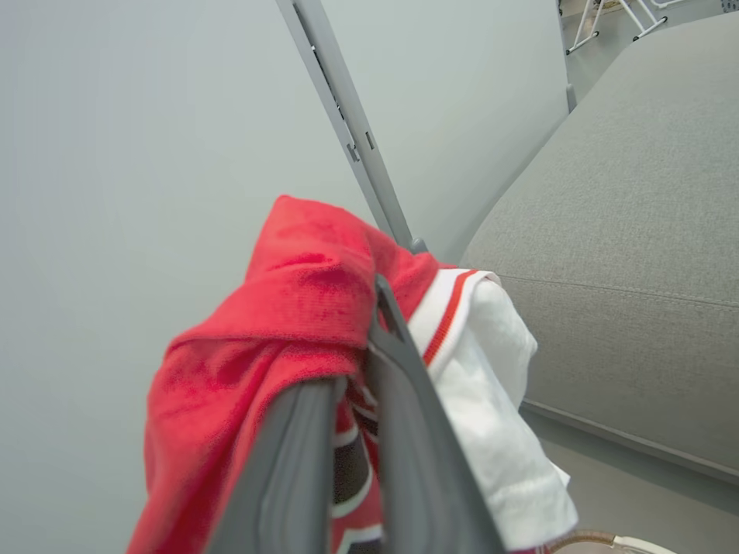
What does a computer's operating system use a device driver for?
It uses a driver to communicate with and control a particular piece of hardware.
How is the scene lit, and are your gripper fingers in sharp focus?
The light is soft and even, and the nearest parts of the fingers look blurry.
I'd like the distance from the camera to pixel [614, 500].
553 millimeters.
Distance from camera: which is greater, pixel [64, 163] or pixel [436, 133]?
Pixel [436, 133].
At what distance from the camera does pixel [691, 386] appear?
402 millimeters.
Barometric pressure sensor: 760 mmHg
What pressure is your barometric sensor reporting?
760 mmHg
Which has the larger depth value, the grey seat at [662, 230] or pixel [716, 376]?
The grey seat at [662, 230].
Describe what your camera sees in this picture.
Gripper fingers are holding bunched red and white fabric in front of a pale wall or panel, with a grey upholstered piece of furniture on the right.
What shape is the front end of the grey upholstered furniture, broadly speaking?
Boxy with rounded edges
